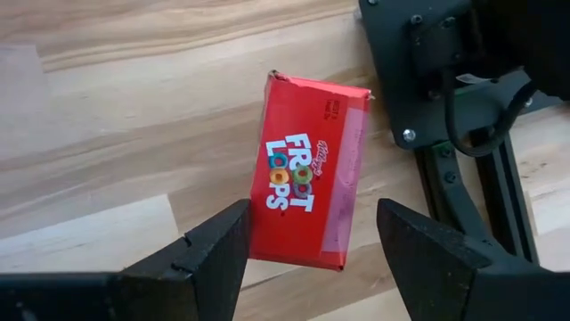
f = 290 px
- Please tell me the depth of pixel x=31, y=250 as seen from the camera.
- I'd estimate 20.8 centimetres.
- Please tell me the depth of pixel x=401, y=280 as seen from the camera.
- I'd estimate 8.7 centimetres.
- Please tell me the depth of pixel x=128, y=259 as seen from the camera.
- I'd estimate 21.8 centimetres.
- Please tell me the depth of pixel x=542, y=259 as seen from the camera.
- I'd estimate 26.7 centimetres.
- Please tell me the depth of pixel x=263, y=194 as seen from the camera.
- I'd estimate 10.7 centimetres.
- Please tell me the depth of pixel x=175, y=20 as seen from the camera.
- I'd estimate 21.7 centimetres.
